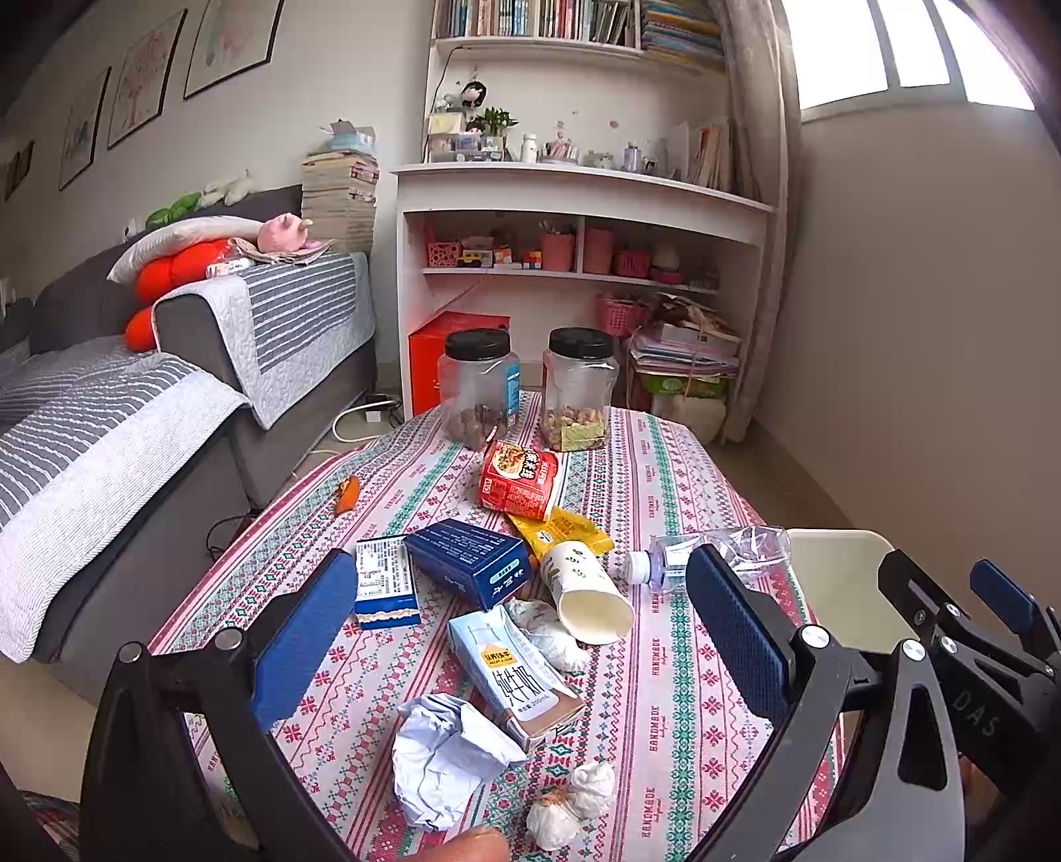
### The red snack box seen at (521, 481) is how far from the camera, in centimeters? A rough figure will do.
46

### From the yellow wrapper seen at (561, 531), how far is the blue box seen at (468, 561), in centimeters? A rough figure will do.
15

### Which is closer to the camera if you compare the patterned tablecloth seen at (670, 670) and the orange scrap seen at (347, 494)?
patterned tablecloth

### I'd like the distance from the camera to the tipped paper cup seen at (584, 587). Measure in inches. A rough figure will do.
11

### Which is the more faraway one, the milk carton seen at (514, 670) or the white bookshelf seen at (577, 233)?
white bookshelf

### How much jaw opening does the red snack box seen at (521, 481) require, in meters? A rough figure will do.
0.08

